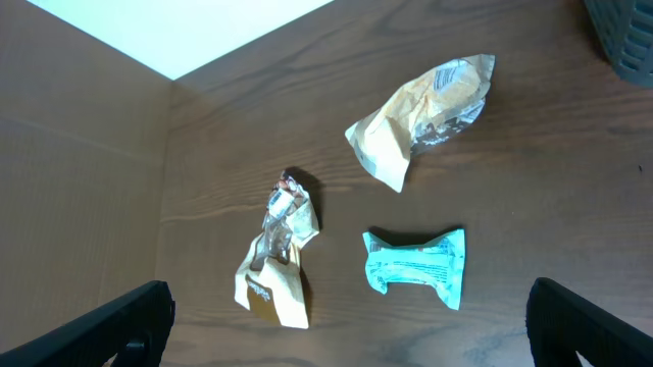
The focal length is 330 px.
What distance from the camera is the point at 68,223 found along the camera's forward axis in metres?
0.558

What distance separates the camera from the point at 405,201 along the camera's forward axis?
0.438 metres

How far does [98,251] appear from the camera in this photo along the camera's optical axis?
1.936 feet

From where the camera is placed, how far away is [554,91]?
0.379 meters

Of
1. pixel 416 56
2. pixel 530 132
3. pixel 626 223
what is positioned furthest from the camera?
pixel 416 56

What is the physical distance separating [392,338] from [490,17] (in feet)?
1.427

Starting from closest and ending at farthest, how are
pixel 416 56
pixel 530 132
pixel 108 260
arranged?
pixel 530 132 < pixel 416 56 < pixel 108 260

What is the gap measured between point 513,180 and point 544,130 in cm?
6.6

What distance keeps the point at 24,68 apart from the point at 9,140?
5.00 inches

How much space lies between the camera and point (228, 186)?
2.009 ft

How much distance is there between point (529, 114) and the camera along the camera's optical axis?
38.7 centimetres

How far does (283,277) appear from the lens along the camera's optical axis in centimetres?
45.9

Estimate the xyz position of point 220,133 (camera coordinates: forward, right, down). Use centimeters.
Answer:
(65.6, -21.4, -10.0)

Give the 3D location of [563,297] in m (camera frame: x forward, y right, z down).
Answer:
(0.077, 0.055, 0.027)

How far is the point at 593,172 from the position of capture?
0.344 meters

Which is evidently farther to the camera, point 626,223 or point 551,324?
point 626,223

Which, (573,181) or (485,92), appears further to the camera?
(485,92)

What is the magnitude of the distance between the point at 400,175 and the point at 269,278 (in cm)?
22.6

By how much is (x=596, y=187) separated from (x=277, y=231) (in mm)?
385

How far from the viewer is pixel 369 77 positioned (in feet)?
1.673

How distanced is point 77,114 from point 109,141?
6.8cm

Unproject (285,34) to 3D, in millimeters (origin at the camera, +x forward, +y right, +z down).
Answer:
(628, -83, -285)

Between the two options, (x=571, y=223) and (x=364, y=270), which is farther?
(x=364, y=270)
